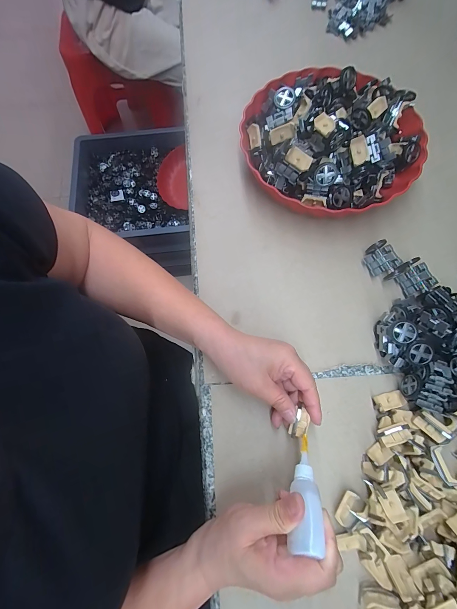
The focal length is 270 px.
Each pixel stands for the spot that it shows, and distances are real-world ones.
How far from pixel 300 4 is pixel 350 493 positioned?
0.82m

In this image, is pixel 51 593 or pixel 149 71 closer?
pixel 51 593

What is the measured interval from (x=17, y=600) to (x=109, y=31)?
4.024ft

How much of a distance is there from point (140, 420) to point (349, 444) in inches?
8.95

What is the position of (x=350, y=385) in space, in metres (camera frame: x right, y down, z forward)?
(0.144, 0.096, 0.321)

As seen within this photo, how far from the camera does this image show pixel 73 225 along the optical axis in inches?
11.05

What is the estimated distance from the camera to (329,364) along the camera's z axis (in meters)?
0.33

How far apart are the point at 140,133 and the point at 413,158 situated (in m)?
0.97

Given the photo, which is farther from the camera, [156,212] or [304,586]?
[156,212]

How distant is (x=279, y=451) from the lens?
298 millimetres

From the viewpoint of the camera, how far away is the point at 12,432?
0.13 meters

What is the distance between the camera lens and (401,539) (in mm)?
263

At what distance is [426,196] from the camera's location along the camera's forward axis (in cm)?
39.4

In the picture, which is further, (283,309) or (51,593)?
(283,309)

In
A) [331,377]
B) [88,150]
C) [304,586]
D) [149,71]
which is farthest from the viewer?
[88,150]

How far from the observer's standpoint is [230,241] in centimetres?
37.6

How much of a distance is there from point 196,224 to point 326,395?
0.927 feet

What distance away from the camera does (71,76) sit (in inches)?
39.28

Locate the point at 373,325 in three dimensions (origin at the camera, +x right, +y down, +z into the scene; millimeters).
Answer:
(180, 26, 338)

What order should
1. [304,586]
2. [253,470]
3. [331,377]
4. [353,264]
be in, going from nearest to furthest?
[304,586] < [253,470] < [331,377] < [353,264]

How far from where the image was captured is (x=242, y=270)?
1.189ft

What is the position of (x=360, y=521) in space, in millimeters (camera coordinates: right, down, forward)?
(134, 219, 275)

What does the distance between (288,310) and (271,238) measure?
0.335 ft
